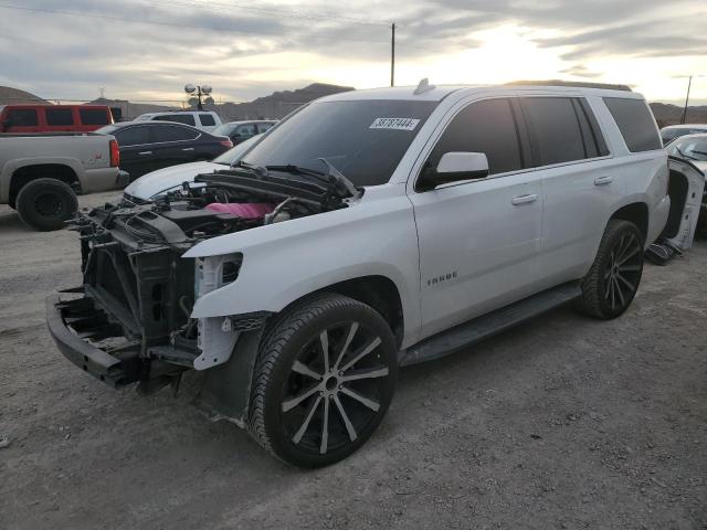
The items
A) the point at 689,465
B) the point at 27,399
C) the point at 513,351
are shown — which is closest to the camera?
the point at 689,465

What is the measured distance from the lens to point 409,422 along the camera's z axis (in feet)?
11.5

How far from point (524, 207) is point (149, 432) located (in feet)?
9.08

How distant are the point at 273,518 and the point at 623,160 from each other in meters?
3.99

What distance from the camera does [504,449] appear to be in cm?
321

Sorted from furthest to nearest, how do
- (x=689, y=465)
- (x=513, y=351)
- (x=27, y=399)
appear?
(x=513, y=351), (x=27, y=399), (x=689, y=465)

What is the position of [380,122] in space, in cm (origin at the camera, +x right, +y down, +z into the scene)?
(18, -93, 379)

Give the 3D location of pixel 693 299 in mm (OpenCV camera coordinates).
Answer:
(3382, 346, 5809)

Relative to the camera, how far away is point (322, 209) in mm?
3102

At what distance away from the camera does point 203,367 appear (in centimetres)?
269

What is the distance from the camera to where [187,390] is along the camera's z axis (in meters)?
3.80

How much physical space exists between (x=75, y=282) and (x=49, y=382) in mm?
2598

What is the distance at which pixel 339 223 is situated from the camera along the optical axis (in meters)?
2.99

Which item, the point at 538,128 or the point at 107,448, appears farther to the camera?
the point at 538,128

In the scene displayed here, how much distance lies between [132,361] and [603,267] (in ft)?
12.3

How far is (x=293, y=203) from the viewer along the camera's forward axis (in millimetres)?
3215

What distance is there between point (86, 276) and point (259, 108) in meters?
34.7

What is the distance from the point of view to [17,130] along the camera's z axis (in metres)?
15.5

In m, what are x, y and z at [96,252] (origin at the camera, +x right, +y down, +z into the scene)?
(-1.54, -0.08, 3.50)

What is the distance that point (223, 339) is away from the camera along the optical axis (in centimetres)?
274

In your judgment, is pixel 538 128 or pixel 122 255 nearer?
pixel 122 255

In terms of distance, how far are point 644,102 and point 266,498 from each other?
4901 millimetres

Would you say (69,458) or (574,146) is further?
(574,146)
